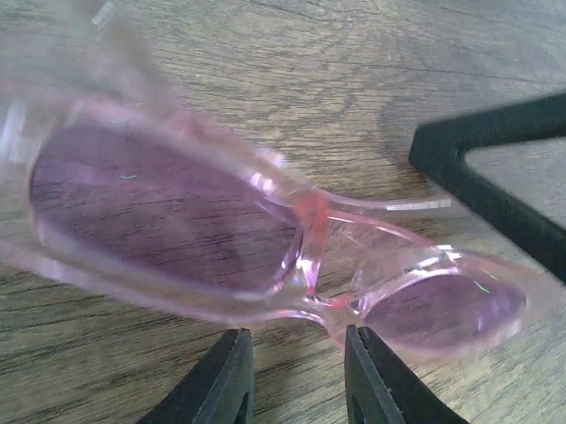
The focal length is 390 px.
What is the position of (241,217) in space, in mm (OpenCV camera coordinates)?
(-12, 2, 112)

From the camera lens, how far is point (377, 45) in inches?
6.44

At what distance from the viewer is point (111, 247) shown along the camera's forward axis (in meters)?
0.094

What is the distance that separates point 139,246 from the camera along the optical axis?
97 millimetres

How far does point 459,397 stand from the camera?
127 millimetres

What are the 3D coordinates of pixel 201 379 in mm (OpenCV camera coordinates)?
(-14, 29, 67)

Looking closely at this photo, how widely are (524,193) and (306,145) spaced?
120 millimetres

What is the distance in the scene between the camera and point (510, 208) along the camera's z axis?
0.357 ft

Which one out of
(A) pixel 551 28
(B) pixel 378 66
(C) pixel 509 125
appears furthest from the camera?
(A) pixel 551 28

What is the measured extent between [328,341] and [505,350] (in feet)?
0.263

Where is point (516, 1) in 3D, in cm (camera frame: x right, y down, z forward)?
(15.2, -13.7, 24.2)

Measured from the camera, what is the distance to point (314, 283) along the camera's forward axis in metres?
0.116

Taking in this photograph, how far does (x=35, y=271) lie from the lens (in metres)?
0.086

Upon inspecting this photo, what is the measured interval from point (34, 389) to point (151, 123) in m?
0.069

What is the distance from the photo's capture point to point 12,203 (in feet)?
0.289

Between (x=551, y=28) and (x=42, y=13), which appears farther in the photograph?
(x=551, y=28)

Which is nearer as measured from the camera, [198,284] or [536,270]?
[198,284]

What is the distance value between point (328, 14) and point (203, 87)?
7.0 centimetres

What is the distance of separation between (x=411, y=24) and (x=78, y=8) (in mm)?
142

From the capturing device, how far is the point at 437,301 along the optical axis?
135 millimetres

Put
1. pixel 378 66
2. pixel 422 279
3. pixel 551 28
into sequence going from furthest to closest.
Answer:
pixel 551 28 → pixel 378 66 → pixel 422 279

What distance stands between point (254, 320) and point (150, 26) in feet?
0.303

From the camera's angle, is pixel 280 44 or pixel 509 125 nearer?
pixel 509 125
